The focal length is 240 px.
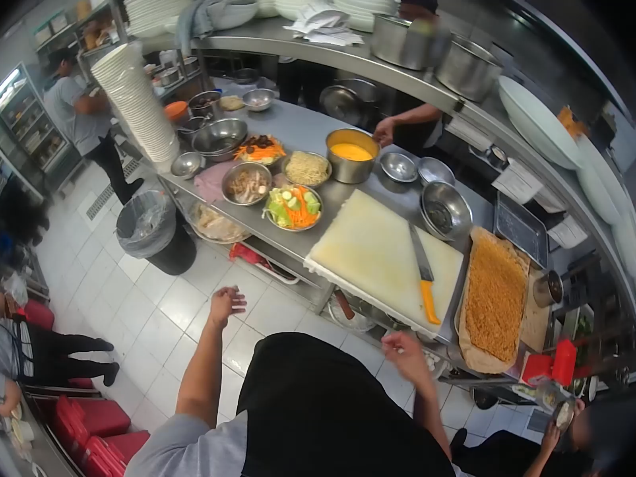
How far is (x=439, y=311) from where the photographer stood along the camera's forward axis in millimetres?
631

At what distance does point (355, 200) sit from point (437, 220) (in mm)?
312

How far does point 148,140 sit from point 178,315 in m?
1.127

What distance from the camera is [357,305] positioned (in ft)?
3.288

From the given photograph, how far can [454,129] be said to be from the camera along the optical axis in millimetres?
342

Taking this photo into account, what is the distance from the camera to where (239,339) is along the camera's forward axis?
134.1cm

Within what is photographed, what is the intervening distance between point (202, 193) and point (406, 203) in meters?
0.748

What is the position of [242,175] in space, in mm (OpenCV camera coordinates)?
(-256, -218, 789)

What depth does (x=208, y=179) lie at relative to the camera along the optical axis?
81.2cm

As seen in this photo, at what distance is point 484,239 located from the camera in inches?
31.11

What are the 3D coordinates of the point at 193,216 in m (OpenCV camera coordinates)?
(-0.535, -0.101, 0.951)

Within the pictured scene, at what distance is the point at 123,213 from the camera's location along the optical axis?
106.4 cm

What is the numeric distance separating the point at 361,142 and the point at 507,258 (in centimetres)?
74.5

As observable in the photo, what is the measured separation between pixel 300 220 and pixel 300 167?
0.187 meters

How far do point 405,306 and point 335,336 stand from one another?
80.9cm

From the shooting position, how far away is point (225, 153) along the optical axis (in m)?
0.844

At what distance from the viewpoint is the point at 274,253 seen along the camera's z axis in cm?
105.8

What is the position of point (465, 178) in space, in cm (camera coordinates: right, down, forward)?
(114.2, -47.6, 159.7)
